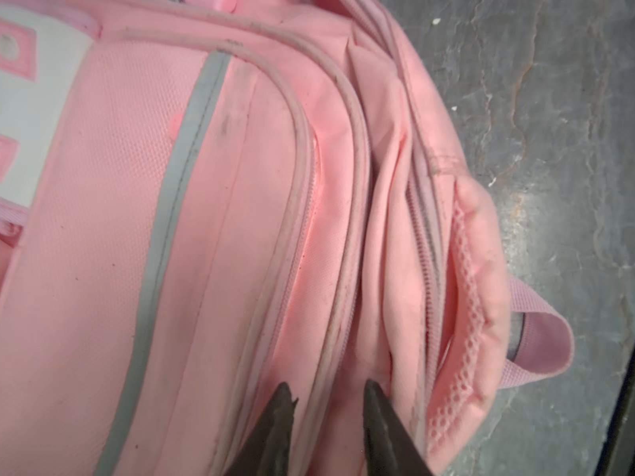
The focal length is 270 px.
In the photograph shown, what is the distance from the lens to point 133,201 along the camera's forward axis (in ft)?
0.43

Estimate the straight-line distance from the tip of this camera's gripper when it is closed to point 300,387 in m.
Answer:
0.01

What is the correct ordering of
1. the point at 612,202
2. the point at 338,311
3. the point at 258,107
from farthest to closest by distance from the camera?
the point at 612,202, the point at 258,107, the point at 338,311

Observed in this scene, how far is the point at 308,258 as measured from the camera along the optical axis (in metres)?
0.11

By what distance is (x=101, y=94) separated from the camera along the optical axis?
140mm

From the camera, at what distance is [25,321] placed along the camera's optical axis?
0.14m

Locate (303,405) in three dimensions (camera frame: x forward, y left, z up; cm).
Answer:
(9.5, 0.5, -5.7)

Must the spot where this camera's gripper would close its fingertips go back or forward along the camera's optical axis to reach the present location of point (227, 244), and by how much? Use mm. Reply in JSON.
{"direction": "forward", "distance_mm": 26}

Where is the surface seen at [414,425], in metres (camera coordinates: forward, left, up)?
(0.083, -0.031, -0.056)

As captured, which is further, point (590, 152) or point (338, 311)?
point (590, 152)

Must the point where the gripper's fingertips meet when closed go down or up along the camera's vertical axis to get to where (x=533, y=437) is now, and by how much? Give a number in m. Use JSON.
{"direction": "down", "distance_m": 0.050}

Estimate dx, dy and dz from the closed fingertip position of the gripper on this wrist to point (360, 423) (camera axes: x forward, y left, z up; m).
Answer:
(0.003, -0.012, -0.011)

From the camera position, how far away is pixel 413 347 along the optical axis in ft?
0.29

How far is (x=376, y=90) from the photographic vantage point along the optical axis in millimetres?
109

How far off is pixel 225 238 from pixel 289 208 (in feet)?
0.11

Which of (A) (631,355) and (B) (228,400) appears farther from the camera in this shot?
(A) (631,355)

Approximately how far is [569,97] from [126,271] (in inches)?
10.27

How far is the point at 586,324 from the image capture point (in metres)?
0.14

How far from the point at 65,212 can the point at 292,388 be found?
137mm

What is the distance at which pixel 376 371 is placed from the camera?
0.313 feet

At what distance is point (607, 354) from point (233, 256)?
0.657 ft

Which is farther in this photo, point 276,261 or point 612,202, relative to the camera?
point 612,202

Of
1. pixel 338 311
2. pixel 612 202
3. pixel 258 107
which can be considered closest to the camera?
pixel 338 311

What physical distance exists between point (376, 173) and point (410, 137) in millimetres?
18

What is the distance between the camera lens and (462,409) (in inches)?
3.61

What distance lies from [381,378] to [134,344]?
0.12 m

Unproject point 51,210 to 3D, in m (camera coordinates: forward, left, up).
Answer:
(0.138, 0.131, 0.013)
